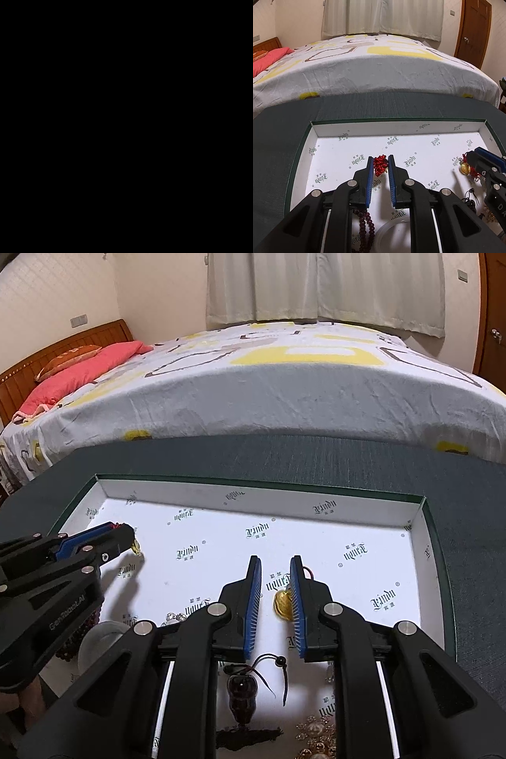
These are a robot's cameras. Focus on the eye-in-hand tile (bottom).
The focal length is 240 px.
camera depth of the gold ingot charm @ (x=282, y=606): 141 millimeters
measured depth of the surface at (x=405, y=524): 163 millimeters
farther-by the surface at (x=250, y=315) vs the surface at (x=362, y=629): 1211 millimeters
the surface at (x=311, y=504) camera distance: 179 millimeters
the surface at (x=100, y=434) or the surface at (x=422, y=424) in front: the surface at (x=422, y=424)
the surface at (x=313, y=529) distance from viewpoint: 182 millimeters
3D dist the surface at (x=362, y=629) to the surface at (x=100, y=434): 587 millimeters
